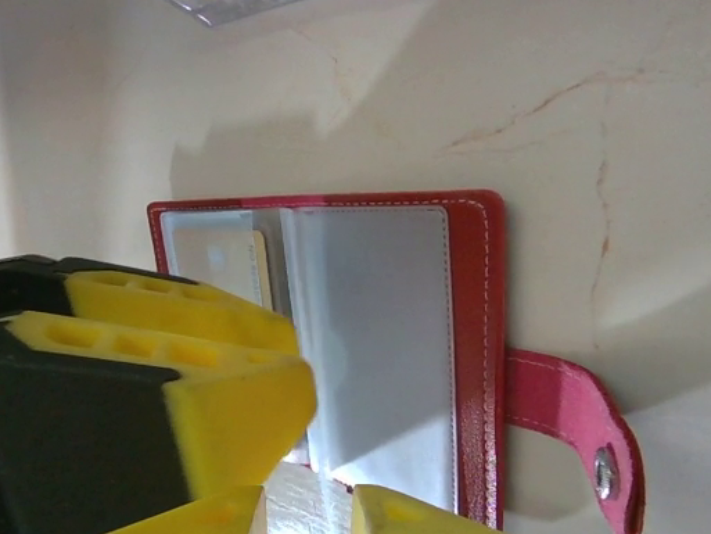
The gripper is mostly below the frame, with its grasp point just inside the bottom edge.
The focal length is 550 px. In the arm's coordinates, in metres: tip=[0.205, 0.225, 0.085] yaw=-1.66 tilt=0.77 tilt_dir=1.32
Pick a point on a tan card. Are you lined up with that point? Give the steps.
Tan card: at (223, 258)
Spot straight below the gripper: (490, 384)
Error right in the image ≈ -0.103 m
Error up in the image ≈ 0.016 m
Image right, in the arm's axes = (cos(yaw), sin(yaw)) = (cos(-1.66), sin(-1.66)) = (-0.089, -0.996)
Image up, in the arm's axes = (-sin(yaw), cos(yaw)) = (0.996, -0.089)
Move = error right × image right + error up × image up = -0.103 × (-0.089, -0.996) + 0.016 × (0.996, -0.089) = (0.025, 0.101) m
Target = tip + move = (0.205, 0.225) + (0.025, 0.101) = (0.230, 0.326) m
Distance to move = √(0.025² + 0.101²) = 0.104 m
Lined up (within 0.02 m)? 0.104 ≥ 0.02, so no
